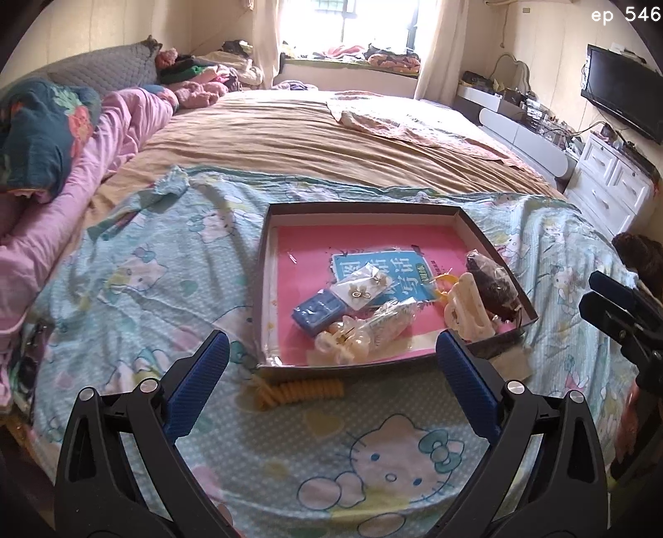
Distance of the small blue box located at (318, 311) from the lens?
23.1 cm
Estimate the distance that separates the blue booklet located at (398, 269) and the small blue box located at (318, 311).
12.6 cm
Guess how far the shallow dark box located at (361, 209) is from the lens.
35.8 cm
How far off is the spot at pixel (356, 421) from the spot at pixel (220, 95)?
174.0 cm
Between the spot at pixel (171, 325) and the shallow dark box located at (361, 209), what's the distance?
28.8 cm
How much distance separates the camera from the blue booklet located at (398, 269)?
30.7 cm
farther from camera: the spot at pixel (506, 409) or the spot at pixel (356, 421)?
The spot at pixel (356, 421)
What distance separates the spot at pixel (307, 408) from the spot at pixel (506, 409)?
16.8 cm
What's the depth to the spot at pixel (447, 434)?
17.0 cm
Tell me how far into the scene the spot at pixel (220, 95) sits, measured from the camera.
123.6 cm
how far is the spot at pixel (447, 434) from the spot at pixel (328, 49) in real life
322.6 cm
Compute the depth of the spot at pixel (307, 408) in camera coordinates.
18.7 cm
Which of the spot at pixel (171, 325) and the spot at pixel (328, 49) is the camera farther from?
The spot at pixel (328, 49)
